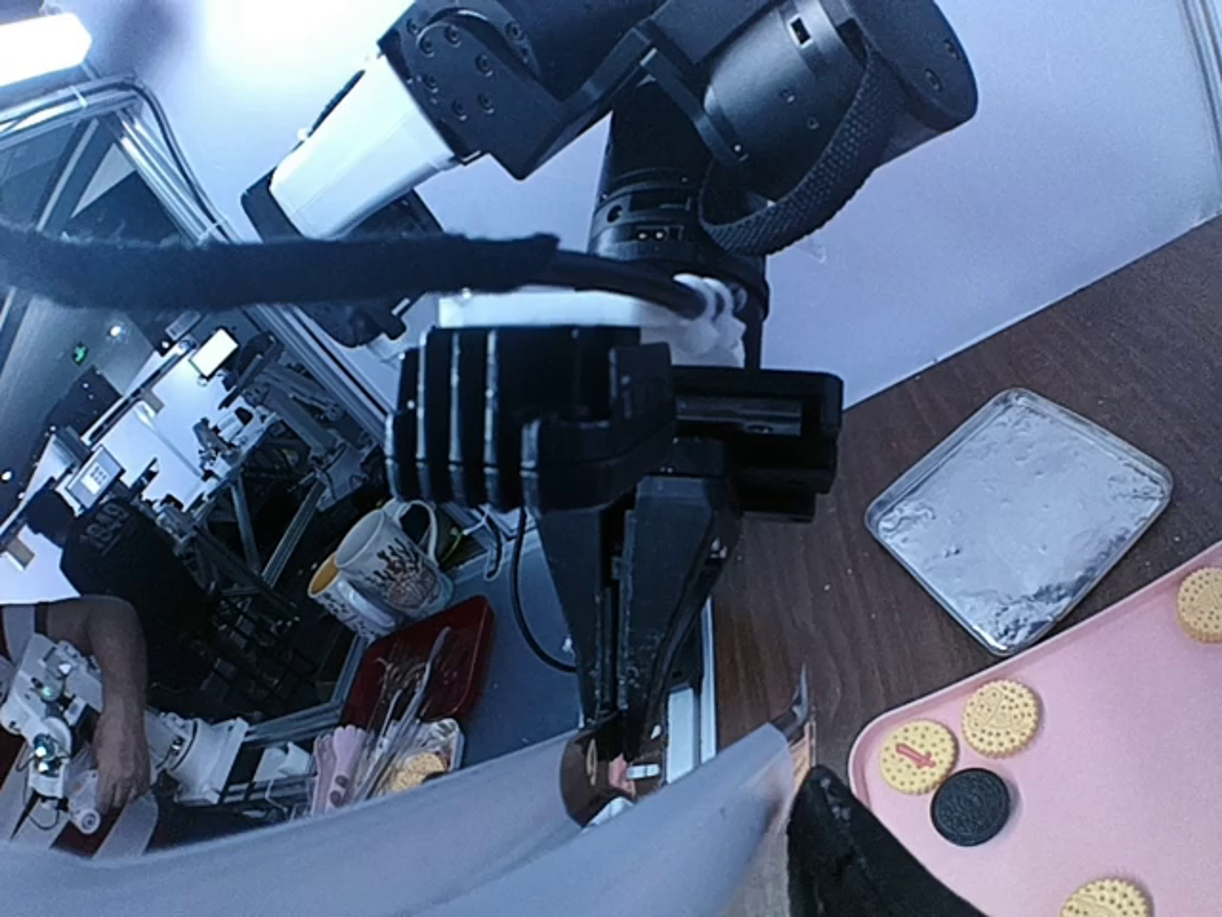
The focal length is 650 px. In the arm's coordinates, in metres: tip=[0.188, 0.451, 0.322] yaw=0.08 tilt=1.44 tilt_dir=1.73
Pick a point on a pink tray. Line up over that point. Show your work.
Pink tray: pixel (1117, 778)
Spot straight below the gripper: (631, 800)
Gap right in the image ~ 0.125 m
Gap up in the image ~ 0.067 m
Image right, in the arm's axes = (cos(yaw), sin(yaw)) = (cos(0.08), sin(0.08)) = (0.997, 0.080)
Image up, in the arm's axes = (-sin(yaw), cos(yaw)) = (-0.080, 0.997)
Move = gap right * image right + gap up * image up = 0.125 * (0.997, 0.080) + 0.067 * (-0.080, 0.997) = (0.119, 0.077) m
Goal = tip + move = (0.188, 0.451) + (0.119, 0.077) = (0.307, 0.528) m
Length of the move = sqrt(0.119**2 + 0.077**2) = 0.142 m
Lined up before the move (within 0.02 m)? 0.142 >= 0.02, so no
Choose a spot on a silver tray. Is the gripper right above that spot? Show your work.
Silver tray: pixel (1028, 505)
Spot straight below the gripper: (631, 800)
Gap right in the image ~ 0.165 m
Gap up in the image ~ 0.279 m
Image right, in the arm's axes = (cos(yaw), sin(yaw)) = (cos(0.08), sin(0.08)) = (0.997, 0.080)
Image up, in the arm's axes = (-sin(yaw), cos(yaw)) = (-0.080, 0.997)
Move = gap right * image right + gap up * image up = 0.165 * (0.997, 0.080) + 0.279 * (-0.080, 0.997) = (0.142, 0.291) m
Goal = tip + move = (0.188, 0.451) + (0.142, 0.291) = (0.330, 0.742) m
Length of the move = sqrt(0.142**2 + 0.291**2) = 0.324 m
Lined up (within 0.02 m)? 0.324 >= 0.02, so no
